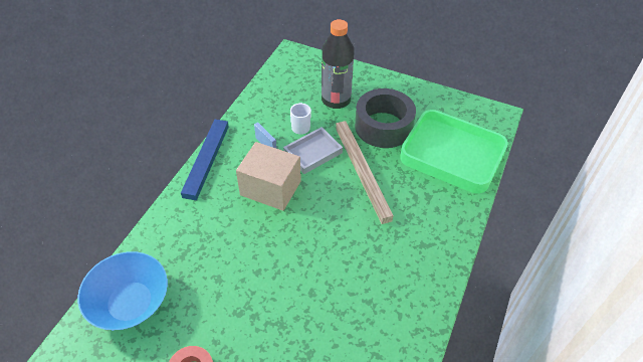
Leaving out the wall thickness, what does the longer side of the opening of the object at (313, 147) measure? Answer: 78 millimetres
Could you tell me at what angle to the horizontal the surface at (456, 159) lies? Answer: 0 degrees
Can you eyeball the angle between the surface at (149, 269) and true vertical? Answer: 39 degrees
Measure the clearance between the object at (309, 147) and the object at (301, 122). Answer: 15 millimetres
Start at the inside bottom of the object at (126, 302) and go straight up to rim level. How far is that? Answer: 37 millimetres
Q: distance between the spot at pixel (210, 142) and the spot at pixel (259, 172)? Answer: 162 millimetres
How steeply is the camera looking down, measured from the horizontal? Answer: 51 degrees
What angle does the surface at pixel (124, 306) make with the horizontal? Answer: 0 degrees
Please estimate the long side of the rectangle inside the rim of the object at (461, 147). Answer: 156 millimetres
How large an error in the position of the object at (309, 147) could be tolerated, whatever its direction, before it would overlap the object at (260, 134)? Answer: 12 millimetres
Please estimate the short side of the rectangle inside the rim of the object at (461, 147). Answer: 125 millimetres
